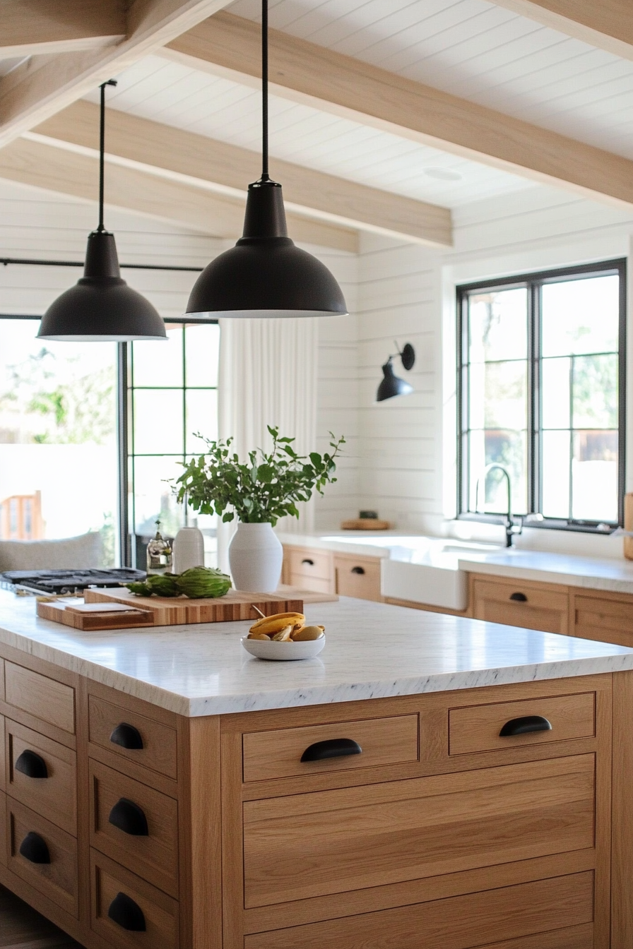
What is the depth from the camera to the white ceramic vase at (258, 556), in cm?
365.6
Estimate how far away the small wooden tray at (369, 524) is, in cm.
657.0
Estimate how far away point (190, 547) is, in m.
3.834
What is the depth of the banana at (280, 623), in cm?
268.9
